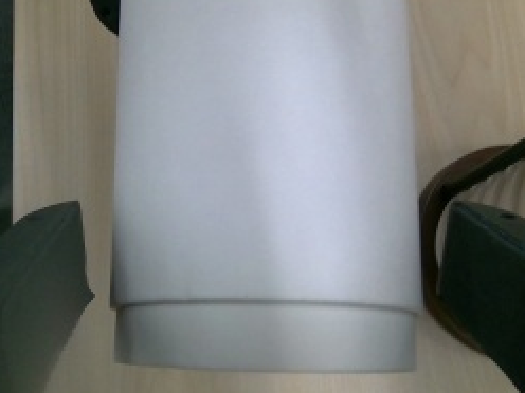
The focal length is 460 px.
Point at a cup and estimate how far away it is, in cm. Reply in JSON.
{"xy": [265, 155], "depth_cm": 8.8}
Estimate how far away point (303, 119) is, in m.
0.089
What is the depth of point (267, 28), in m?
0.092
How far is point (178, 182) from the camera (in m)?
0.091
